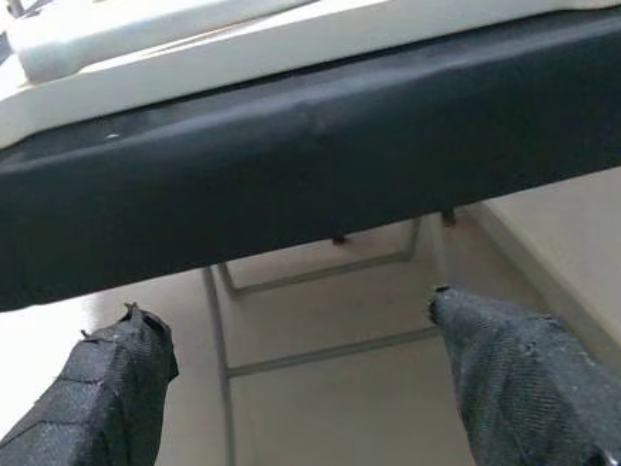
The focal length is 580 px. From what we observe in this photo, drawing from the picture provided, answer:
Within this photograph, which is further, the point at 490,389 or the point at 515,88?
the point at 515,88

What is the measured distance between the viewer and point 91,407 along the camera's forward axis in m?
0.068

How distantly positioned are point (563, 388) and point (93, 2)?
2.342 ft

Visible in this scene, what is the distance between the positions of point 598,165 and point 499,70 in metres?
0.099

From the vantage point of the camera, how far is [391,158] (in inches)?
15.43

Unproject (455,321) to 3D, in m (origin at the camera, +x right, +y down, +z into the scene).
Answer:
(0.024, 0.015, 0.098)

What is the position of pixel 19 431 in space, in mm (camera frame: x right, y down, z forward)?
(-34, 24, 65)

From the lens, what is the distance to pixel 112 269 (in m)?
0.406

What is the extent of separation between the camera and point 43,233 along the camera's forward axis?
15.52 inches

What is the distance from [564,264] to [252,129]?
0.790 m

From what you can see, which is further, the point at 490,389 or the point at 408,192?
the point at 408,192

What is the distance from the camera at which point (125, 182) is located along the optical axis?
0.385 metres

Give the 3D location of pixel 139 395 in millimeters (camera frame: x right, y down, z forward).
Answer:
(-25, 24, 83)

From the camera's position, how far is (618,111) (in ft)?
1.304

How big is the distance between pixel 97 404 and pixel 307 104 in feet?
1.086

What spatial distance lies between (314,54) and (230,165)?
0.108m

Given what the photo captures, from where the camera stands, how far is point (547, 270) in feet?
3.506

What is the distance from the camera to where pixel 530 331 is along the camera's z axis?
0.082 meters

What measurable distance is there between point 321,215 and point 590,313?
0.726 metres

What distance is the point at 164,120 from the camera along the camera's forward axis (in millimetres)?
397

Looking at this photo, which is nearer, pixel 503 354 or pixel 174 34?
pixel 503 354
